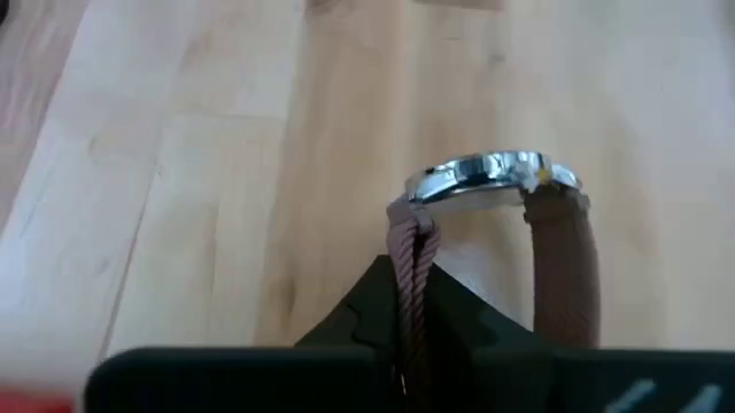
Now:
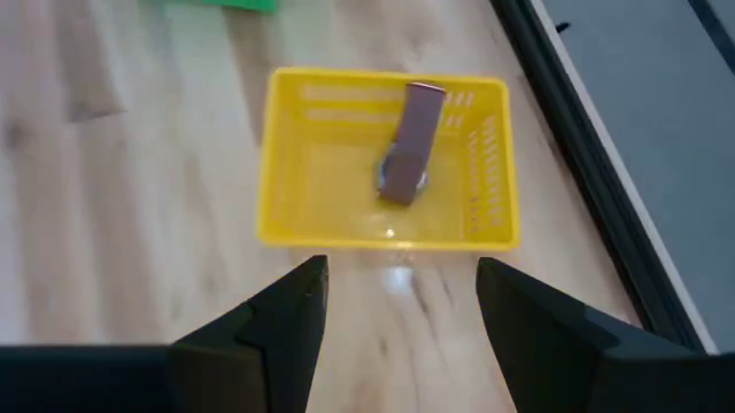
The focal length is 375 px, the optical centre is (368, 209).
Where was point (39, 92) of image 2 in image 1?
out of view
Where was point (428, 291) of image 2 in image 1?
out of view
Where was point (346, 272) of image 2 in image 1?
out of view
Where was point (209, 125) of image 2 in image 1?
[654, 78]
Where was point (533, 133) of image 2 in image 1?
out of view
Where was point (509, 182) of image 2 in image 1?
out of view
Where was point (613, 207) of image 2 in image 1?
out of view
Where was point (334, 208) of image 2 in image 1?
out of view
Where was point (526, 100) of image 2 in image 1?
out of view
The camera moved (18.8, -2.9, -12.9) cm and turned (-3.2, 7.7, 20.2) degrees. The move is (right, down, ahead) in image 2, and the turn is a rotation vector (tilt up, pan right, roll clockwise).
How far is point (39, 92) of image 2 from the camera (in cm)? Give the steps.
Match in image 1: out of view, so can't triangulate
Depth by eye ≈ 28.2 cm
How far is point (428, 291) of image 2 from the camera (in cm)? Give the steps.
Match in image 1: out of view, so can't triangulate
Depth by eye ≈ 26.4 cm
